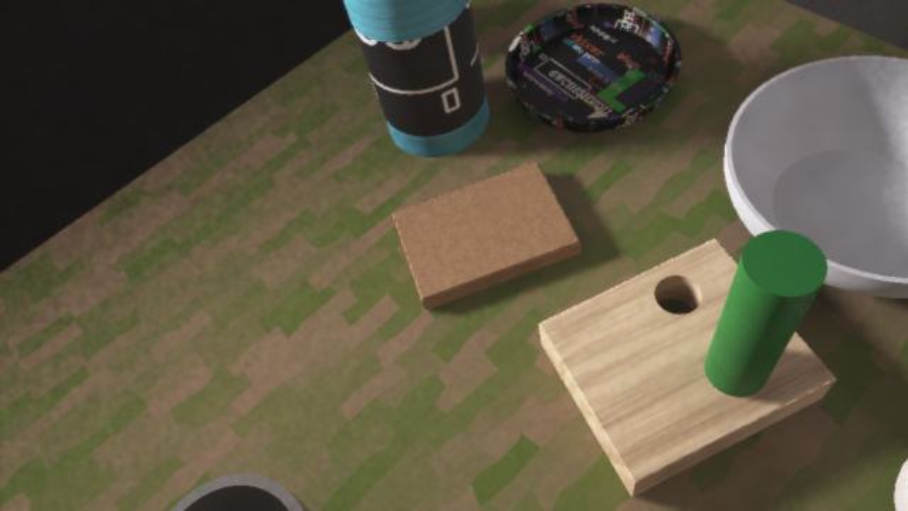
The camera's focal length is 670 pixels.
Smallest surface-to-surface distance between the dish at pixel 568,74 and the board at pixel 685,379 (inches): 3.0 inches
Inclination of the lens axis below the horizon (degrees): 55°
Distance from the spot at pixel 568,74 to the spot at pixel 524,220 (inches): 3.8 inches
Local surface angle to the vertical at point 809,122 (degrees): 49°
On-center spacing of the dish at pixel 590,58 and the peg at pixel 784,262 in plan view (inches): 6.7 inches
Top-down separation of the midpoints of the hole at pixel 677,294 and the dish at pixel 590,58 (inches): 5.5 inches
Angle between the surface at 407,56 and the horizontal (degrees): 90°
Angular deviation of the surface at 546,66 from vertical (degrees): 90°
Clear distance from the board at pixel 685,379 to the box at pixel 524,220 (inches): 1.1 inches
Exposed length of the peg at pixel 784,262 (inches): 2.7 inches
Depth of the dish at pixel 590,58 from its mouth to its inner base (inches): 0.4 inches
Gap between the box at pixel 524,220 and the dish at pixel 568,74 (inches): 0.9 inches
